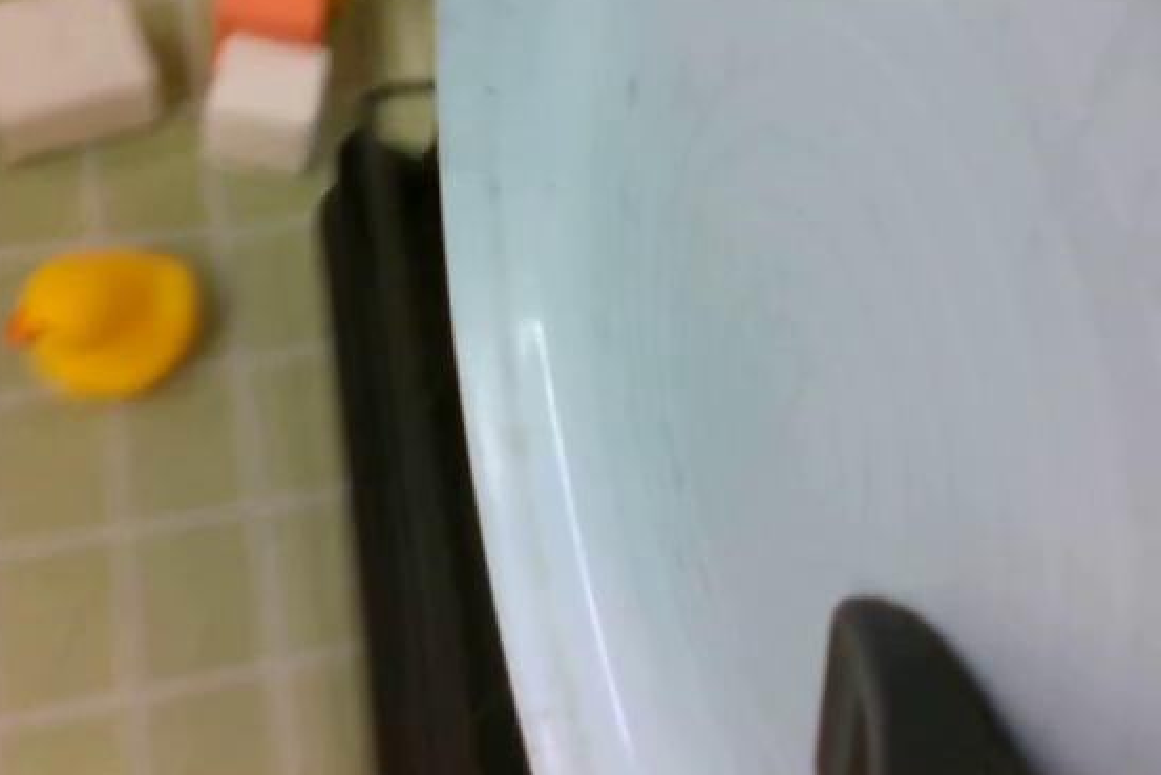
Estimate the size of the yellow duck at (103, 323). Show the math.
Physical span ≈ 5.5 cm
Endpoints: (9, 323), (198, 323)
Apparent span = 198 - 9 = 189 px
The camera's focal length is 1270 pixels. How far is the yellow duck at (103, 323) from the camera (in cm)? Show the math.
Depth = focal length * physical span / apparent span = 1270 * 5.5 / 189 = 37.0 cm
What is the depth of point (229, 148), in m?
0.428
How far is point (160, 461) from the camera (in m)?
0.398
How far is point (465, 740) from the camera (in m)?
0.361
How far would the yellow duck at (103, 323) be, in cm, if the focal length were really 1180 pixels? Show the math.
Depth = focal length * physical span / apparent span = 1180 * 5.5 / 189 = 34.3 cm
